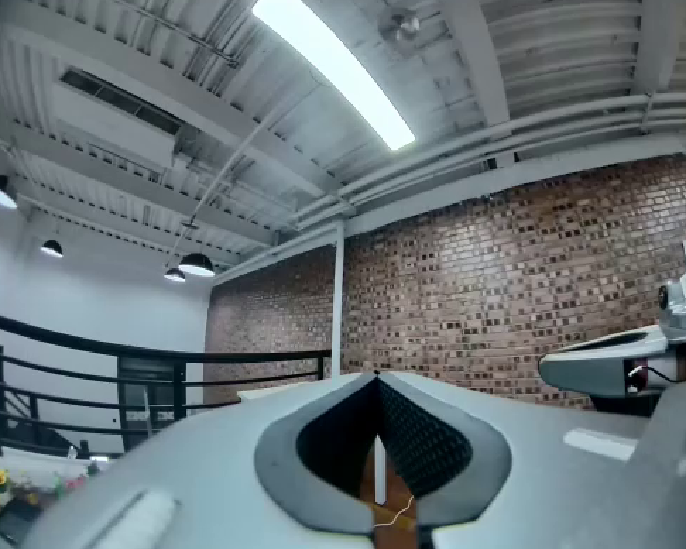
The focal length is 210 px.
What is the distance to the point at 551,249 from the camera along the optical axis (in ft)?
3.930

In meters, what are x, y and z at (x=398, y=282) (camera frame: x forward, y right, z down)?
(2.088, 0.558, 0.087)

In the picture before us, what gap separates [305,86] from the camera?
1.397 metres

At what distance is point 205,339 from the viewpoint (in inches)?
200.01

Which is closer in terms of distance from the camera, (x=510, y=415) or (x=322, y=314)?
(x=510, y=415)

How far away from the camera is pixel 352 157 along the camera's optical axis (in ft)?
7.079

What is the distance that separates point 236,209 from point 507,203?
3.617 m

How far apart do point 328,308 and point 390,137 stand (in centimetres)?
201.5

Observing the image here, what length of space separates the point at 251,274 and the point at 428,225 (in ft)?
11.963

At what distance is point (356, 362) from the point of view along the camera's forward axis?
2.216 metres

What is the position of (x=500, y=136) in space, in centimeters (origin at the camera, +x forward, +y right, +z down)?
(127.3, 126.0, -116.3)

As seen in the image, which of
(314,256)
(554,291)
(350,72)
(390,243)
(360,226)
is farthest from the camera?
(314,256)

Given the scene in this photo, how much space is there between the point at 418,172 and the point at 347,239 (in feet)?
4.050

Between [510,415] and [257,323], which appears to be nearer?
[510,415]

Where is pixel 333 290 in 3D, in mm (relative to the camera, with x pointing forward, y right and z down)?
(2671, -116, 194)

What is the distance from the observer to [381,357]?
6.639 feet

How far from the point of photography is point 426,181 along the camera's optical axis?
7.372ft

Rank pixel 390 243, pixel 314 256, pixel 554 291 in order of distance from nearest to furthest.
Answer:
pixel 554 291 < pixel 390 243 < pixel 314 256

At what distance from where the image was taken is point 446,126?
161.1cm

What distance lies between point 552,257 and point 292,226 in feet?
9.682

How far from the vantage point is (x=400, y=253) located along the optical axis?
2.150 metres

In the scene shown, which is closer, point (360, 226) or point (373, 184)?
point (373, 184)

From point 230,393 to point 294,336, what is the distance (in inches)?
103.98
